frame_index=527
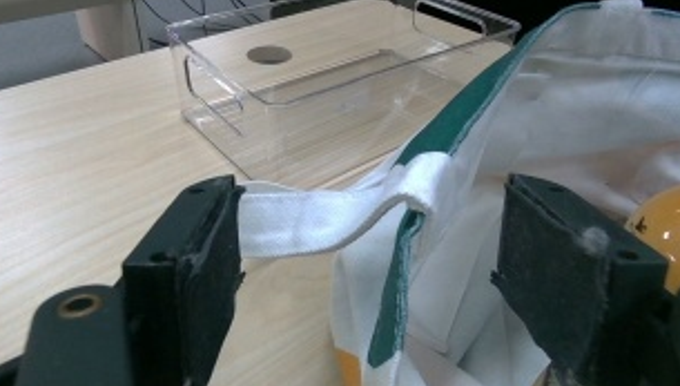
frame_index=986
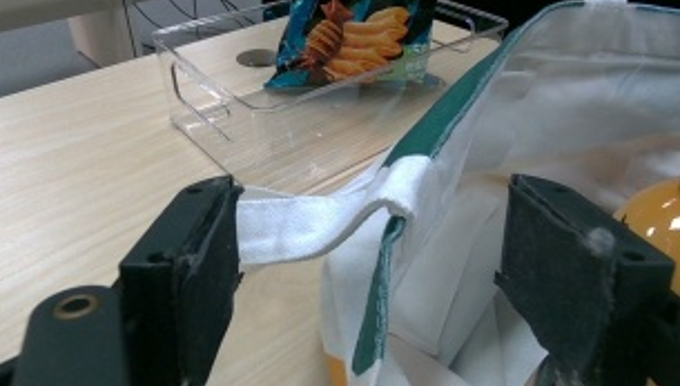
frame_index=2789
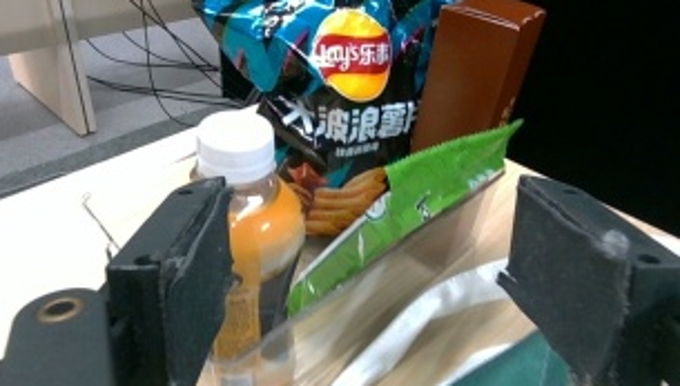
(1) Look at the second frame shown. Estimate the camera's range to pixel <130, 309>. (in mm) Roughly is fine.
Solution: 68
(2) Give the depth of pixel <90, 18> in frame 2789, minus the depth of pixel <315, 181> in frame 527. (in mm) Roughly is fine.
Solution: 1093
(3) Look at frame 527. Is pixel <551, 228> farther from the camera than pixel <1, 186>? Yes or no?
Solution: No
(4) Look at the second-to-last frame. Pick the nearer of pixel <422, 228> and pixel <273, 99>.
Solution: pixel <422, 228>
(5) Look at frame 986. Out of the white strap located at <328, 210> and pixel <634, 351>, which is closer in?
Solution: pixel <634, 351>
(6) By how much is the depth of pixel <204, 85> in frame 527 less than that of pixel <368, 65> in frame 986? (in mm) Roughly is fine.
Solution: 57
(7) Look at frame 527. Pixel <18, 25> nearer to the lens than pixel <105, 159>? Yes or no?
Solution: No
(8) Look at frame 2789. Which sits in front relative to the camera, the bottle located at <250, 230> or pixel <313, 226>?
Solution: bottle located at <250, 230>
